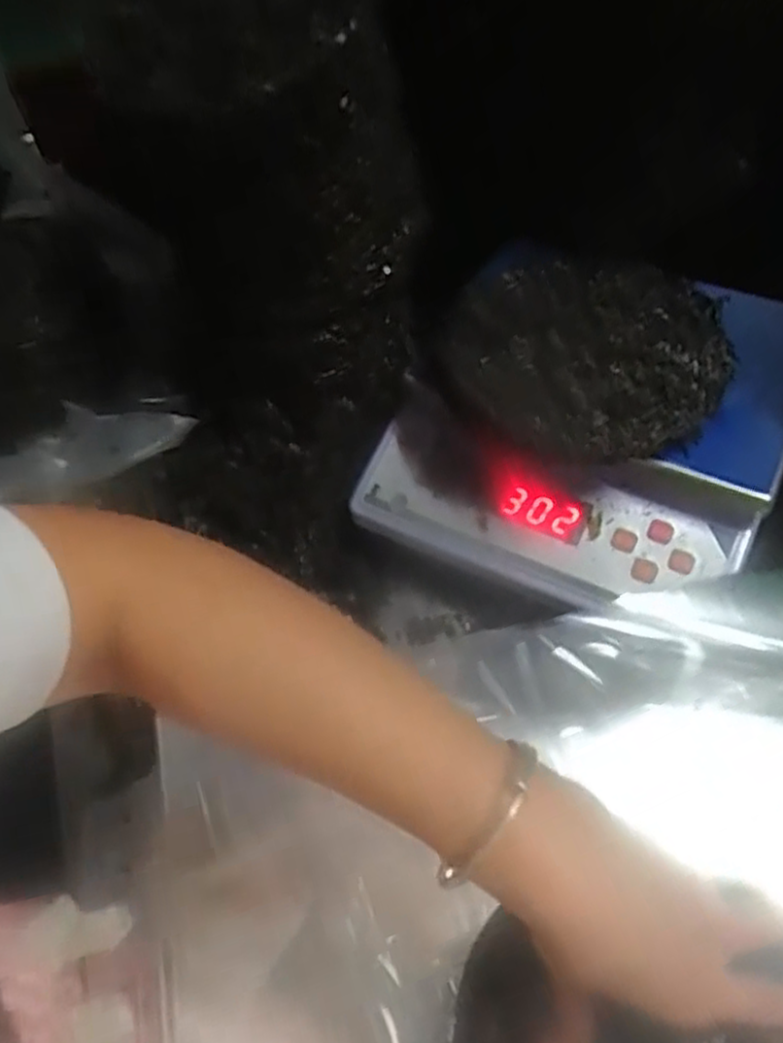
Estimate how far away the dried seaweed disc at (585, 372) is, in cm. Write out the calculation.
Endpoints: (437, 357), (735, 357)
True span ≈ 21.5 cm
Span in pixels = 735 - 437 = 298 px
Focal length ≈ 740 px
Depth = focal length × true span / span in pixels = 740 × 21.5 / 298 = 53.4 cm
